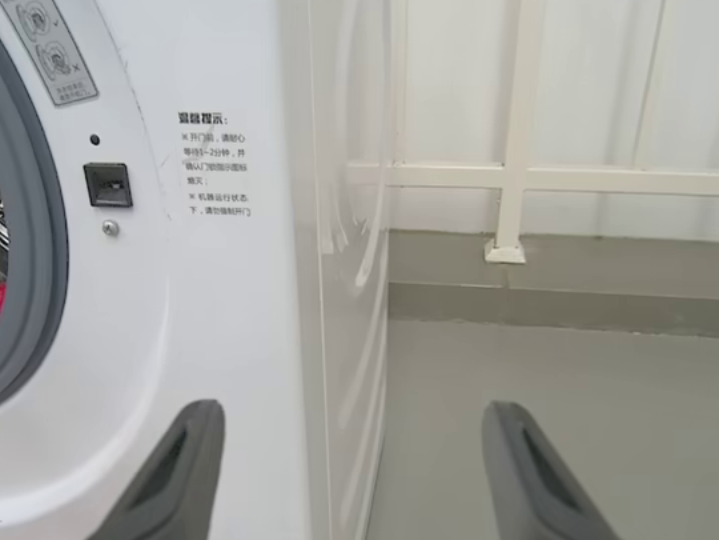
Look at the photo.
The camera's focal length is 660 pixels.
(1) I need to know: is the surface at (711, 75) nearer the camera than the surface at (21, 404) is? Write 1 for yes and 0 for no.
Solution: 0
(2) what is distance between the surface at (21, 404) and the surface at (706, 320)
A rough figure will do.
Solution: approximately 0.99 m
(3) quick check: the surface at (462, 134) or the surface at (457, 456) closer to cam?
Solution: the surface at (457, 456)
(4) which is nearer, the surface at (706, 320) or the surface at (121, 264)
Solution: the surface at (121, 264)
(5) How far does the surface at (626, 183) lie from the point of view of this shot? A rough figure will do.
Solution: approximately 1.10 m
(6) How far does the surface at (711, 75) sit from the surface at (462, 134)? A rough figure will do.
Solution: approximately 0.40 m
